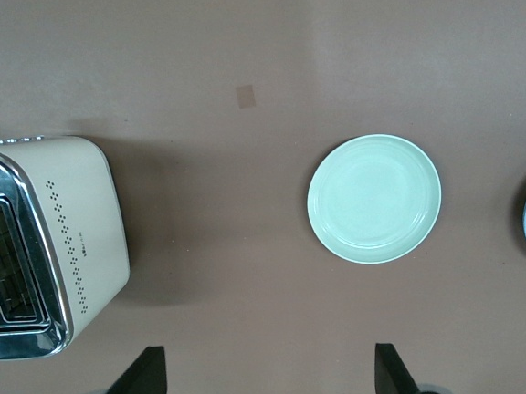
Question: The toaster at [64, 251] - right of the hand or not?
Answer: No.

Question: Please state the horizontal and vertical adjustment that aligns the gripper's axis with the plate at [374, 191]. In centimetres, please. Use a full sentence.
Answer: In the end effector's frame, pointing the fingers straight at the plate at [374, 191] calls for a shift of 13.1 centimetres right and 7.1 centimetres up.

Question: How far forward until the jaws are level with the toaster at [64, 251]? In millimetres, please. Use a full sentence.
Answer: Along the tool axis, the toaster at [64, 251] sits beyond the tool tip by 236 millimetres.

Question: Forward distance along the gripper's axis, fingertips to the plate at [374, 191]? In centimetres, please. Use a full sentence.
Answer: The approach depth from the fingertips to the plate at [374, 191] is about 38.1 centimetres.

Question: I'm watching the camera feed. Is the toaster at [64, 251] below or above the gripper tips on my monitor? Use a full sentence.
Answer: The toaster at [64, 251] appears above the gripper tips in the image.

